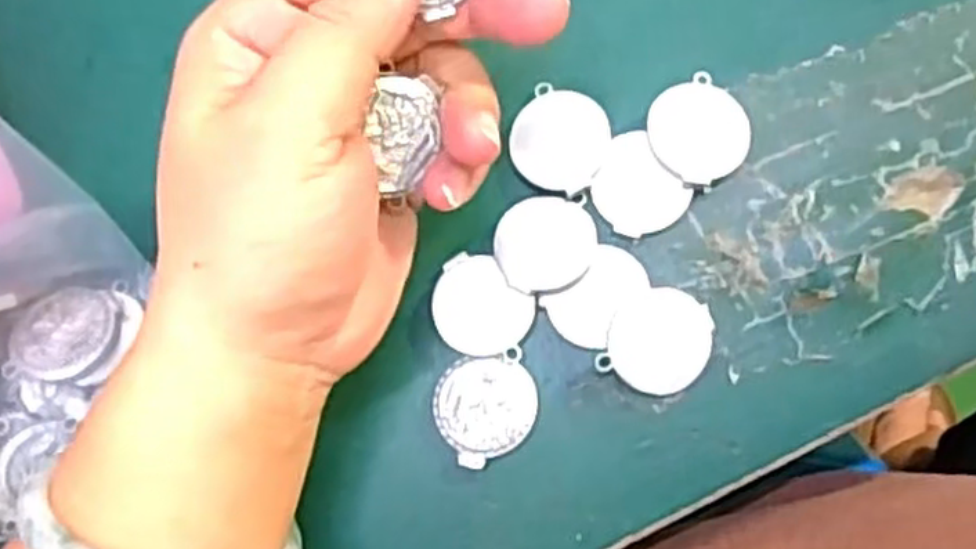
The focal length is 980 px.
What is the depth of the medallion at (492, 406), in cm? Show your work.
Edges: (480, 358), (480, 470)
True size ≈ 3.2 cm
Apparent size = 470 − 358 = 112 px
Depth = focal length × true size / apparent size = 980 × 3.2 / 112 = 28.0 cm
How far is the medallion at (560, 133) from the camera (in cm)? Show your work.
Edges: (582, 92), (534, 186)
True size ≈ 3.1 cm
Apparent size = √((582 − 534)² + (186 − 92)²) = 106 px
Depth = focal length × true size / apparent size = 980 × 3.1 / 106 = 28.7 cm
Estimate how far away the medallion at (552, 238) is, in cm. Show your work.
Edges: (493, 245), (597, 245)
True size ≈ 3.0 cm
Apparent size = 597 − 493 = 104 px
Depth = focal length × true size / apparent size = 980 × 3.0 / 104 = 28.3 cm
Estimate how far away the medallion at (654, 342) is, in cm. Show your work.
Edges: (606, 344), (714, 344)
True size ≈ 3.1 cm
Apparent size = 714 − 606 = 108 px
Depth = focal length × true size / apparent size = 980 × 3.1 / 108 = 28.1 cm
